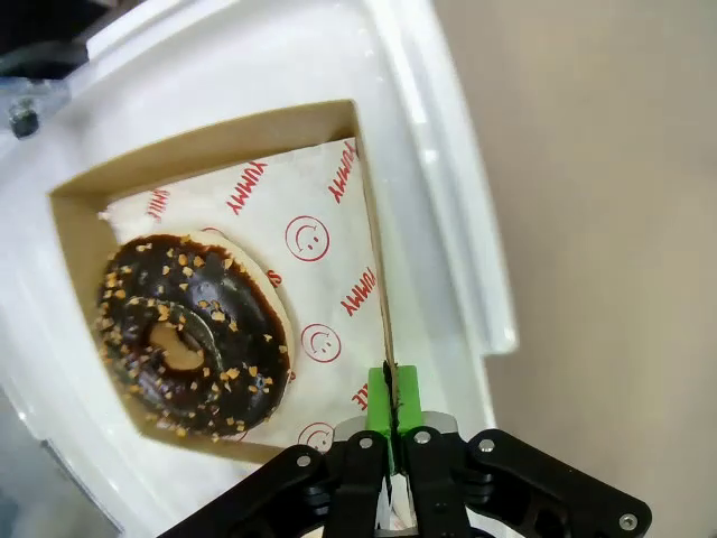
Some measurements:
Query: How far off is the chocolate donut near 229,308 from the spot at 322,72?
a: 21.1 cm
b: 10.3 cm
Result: b
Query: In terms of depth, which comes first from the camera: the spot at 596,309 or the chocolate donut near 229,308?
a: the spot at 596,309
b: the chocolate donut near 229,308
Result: b
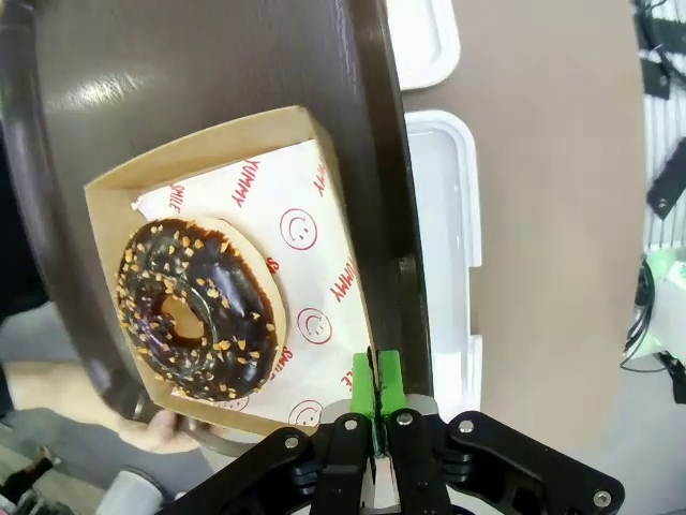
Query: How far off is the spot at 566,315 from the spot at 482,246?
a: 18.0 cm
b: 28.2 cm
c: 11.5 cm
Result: a
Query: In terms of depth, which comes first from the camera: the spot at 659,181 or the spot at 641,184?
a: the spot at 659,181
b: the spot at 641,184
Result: b
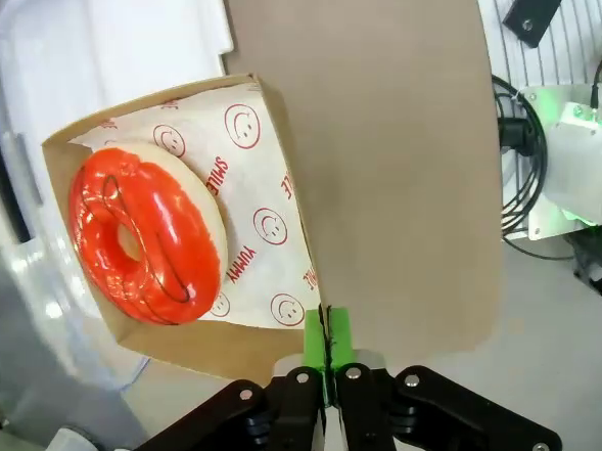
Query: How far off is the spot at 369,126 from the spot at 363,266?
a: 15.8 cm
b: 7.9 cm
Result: a
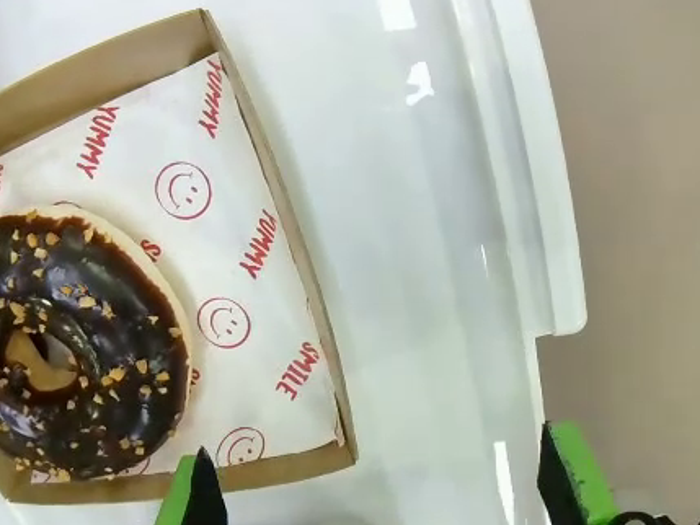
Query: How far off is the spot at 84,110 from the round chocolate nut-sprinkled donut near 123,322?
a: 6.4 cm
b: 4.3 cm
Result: a
